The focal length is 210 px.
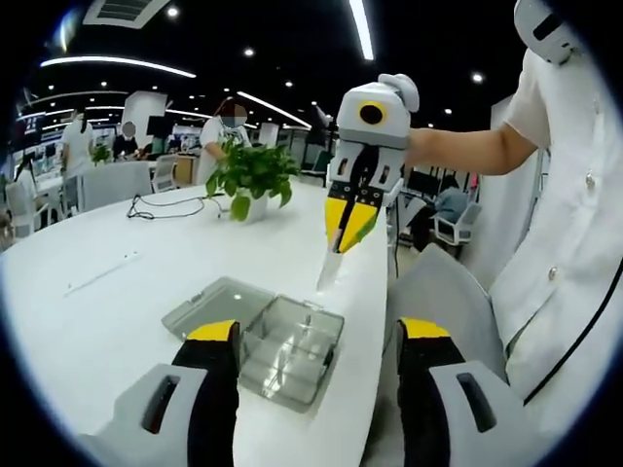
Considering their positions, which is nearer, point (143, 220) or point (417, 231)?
point (143, 220)

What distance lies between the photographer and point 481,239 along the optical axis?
187.3cm

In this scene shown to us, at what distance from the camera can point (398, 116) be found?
162 millimetres

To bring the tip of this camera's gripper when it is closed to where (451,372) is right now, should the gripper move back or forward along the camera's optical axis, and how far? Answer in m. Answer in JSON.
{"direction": "back", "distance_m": 0.065}

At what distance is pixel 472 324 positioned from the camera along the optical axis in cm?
20.0

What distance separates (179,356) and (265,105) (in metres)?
5.82

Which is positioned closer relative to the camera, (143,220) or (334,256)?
(334,256)

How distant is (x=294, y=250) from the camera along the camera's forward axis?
1.919 feet

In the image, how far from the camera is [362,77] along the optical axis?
120.70 inches

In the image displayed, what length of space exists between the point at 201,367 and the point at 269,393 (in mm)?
195

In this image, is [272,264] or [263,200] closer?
[272,264]

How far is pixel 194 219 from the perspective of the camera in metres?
0.65

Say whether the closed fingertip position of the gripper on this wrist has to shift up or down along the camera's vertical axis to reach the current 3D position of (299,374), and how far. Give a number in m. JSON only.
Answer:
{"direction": "down", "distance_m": 0.133}

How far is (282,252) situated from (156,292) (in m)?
0.35

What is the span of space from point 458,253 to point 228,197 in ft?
9.17

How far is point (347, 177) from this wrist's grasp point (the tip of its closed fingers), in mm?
140

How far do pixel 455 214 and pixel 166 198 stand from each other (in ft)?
8.89

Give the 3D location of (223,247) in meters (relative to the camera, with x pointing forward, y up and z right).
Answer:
(0.515, -0.041, -0.250)

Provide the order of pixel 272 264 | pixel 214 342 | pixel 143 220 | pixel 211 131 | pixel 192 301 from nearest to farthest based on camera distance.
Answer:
pixel 214 342, pixel 192 301, pixel 272 264, pixel 143 220, pixel 211 131

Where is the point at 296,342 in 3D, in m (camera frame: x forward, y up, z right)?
(0.282, -0.170, -0.030)

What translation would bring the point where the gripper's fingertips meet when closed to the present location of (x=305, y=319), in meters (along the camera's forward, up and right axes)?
(0.198, -0.084, -0.021)

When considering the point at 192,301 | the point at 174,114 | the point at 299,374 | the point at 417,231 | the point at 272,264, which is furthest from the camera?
the point at 174,114

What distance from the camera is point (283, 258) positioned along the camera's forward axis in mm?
531

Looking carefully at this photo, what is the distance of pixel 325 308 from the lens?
0.38m

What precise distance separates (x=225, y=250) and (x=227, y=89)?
17.208 feet

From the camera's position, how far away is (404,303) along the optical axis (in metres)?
0.38

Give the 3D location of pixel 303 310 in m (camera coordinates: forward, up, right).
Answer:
(0.311, -0.125, -0.020)
